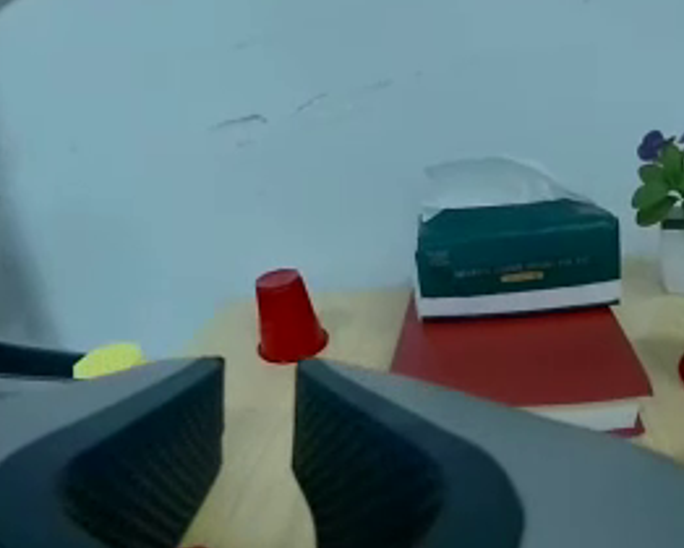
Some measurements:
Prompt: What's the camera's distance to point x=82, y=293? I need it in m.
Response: Approx. 0.635 m

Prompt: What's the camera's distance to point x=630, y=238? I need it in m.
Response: Approx. 0.454 m

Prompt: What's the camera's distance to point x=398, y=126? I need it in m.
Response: Approx. 0.448 m

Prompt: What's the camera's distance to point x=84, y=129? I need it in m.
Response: Approx. 0.509 m

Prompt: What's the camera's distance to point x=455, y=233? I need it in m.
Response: Approx. 0.314 m

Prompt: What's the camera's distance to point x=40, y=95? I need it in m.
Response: Approx. 0.497 m

